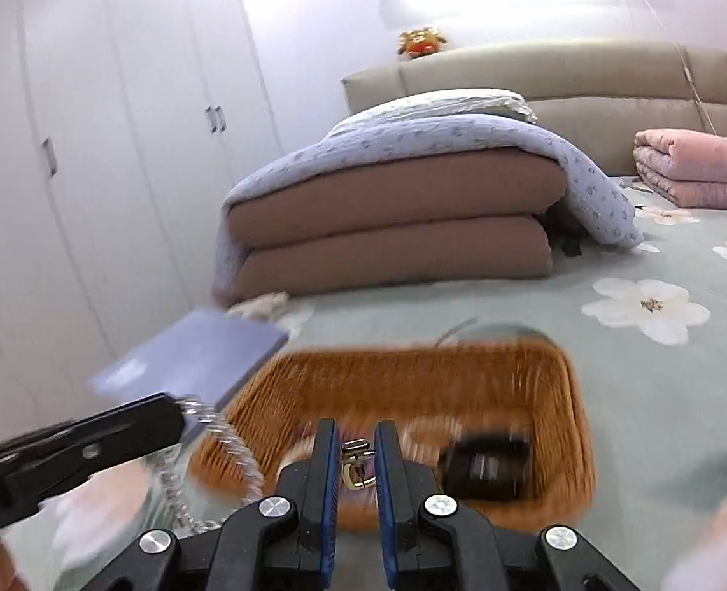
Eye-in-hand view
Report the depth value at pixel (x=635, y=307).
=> Roughly 17.5 inches.
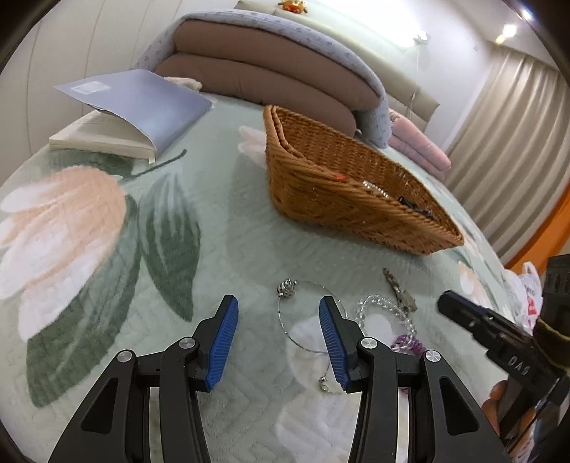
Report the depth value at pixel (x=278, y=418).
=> Roughly 3.5 inches.
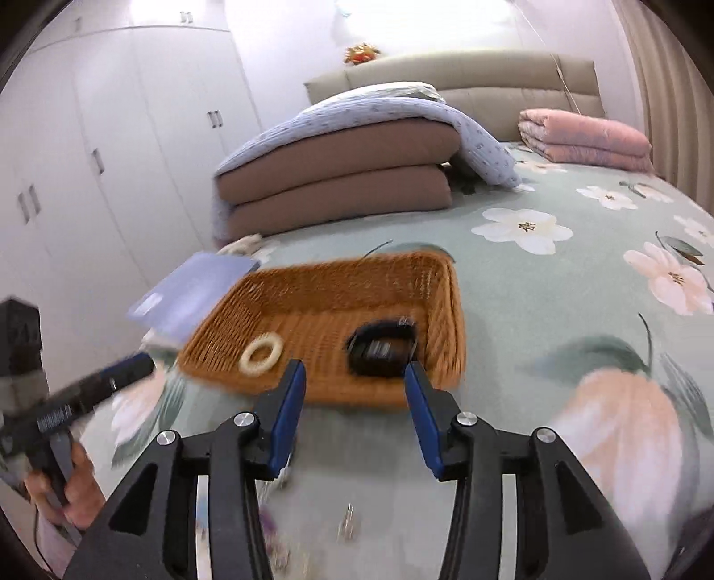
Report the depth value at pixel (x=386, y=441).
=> Roughly 8.1 inches.
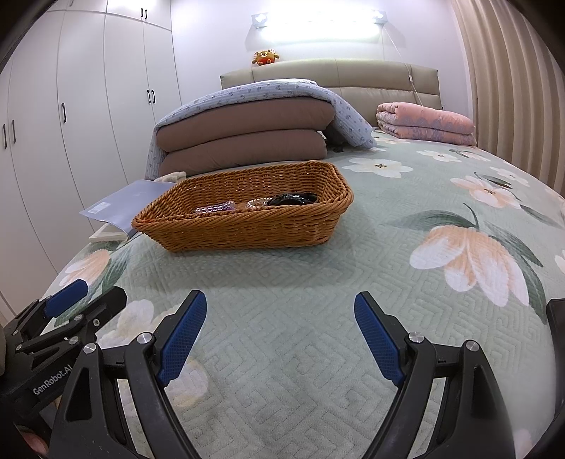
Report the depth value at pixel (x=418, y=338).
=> Roughly 2.5 inches.
